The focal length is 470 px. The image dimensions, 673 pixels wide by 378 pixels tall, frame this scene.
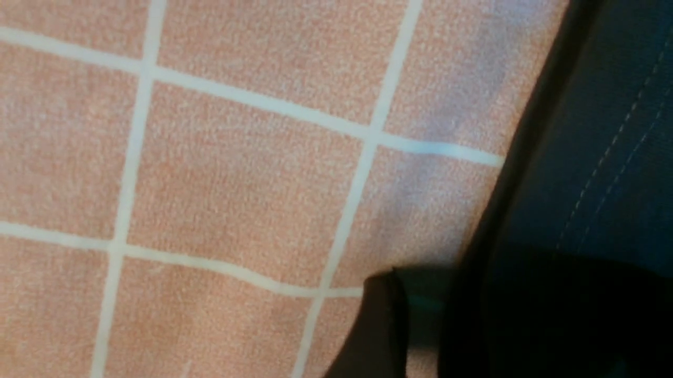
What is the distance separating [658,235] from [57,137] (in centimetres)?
12.8

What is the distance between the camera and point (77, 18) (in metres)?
0.087

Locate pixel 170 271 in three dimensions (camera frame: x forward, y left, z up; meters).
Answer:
(0.105, 0.037, -0.017)

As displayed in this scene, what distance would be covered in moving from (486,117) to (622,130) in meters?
0.028

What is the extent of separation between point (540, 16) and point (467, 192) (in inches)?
1.54

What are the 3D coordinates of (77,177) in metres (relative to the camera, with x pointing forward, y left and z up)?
(0.096, 0.052, 0.004)

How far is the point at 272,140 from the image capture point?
0.098 m

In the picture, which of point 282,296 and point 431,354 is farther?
point 282,296

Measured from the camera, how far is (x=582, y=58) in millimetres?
95

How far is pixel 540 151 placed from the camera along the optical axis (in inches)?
3.95

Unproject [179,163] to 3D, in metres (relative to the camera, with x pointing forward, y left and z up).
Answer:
(0.097, 0.032, 0.007)

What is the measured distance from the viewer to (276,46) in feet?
0.303

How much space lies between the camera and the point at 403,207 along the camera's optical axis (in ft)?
0.351

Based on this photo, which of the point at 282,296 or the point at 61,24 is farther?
the point at 282,296

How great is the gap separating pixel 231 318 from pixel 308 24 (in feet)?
0.221

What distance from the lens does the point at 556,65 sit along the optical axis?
0.098 meters

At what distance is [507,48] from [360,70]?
31 millimetres

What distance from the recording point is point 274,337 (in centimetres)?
11.3

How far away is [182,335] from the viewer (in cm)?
11.0

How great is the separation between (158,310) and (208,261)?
16 millimetres
